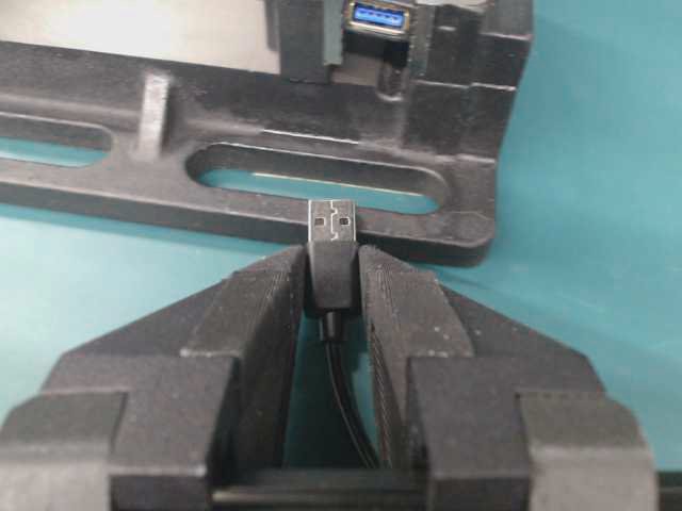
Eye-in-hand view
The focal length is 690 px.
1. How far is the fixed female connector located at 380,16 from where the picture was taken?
17.4 cm.
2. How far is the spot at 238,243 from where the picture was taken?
19.4 cm.
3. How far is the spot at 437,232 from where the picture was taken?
18.6 cm.
